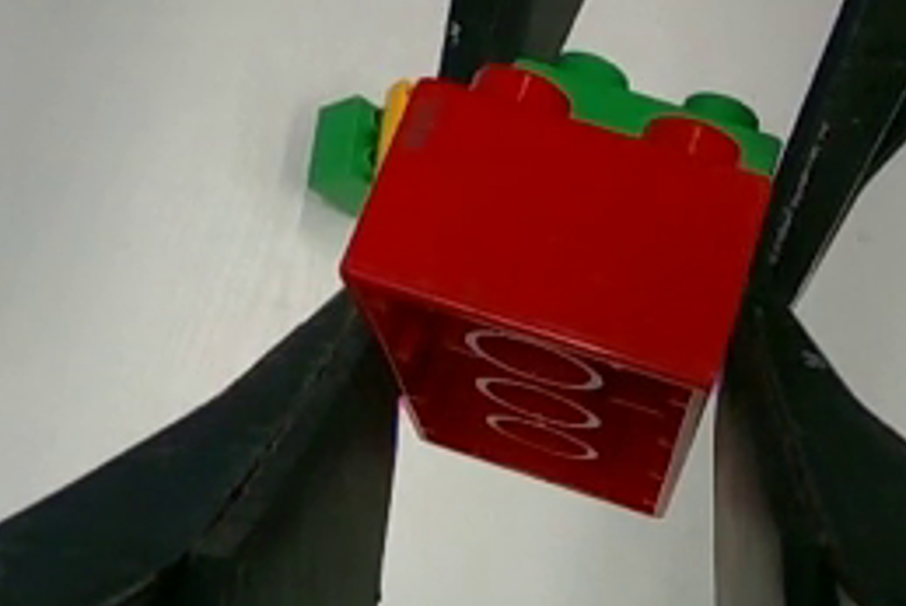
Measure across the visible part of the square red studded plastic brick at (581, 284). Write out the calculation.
True size ≈ 3.0 cm
Edge pixels: (366, 213), (728, 334)
Apparent size = √((728 − 366)² + (334 − 213)²) = 382 px
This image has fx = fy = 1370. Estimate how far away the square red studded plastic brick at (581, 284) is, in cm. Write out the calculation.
Distance from the camera = focal length × true size ÷ apparent size = 1370 × 3.0 ÷ 382 = 10.8 cm
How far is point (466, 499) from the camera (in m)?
0.45
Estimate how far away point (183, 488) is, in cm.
9.1
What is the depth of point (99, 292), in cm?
44.7
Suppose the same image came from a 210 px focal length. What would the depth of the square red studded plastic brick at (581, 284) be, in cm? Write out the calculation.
Distance from the camera = focal length × true size ÷ apparent size = 210 × 3.0 ÷ 382 = 1.6 cm
